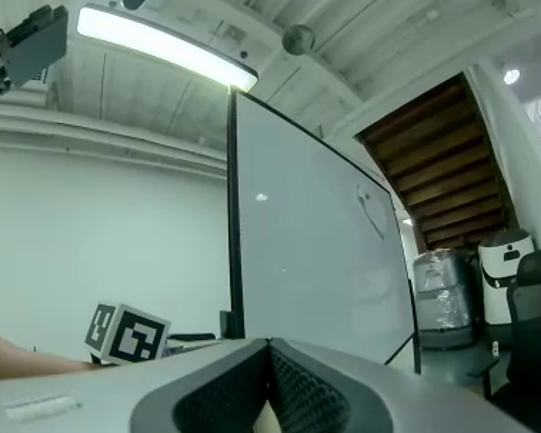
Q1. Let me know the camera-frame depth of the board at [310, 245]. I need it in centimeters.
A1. 56

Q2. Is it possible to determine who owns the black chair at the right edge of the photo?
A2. No, the owner of the chair cannot be determined from the photo.

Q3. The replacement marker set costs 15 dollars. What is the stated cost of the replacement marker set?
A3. The stated cost of the replacement marker set is 15 dollars.

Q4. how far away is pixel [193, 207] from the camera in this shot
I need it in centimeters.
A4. 230

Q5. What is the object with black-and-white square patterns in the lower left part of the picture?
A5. A cube with printed markers

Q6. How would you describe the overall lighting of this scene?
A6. The scene is brightly lit, with a glowing light fixture overhead.

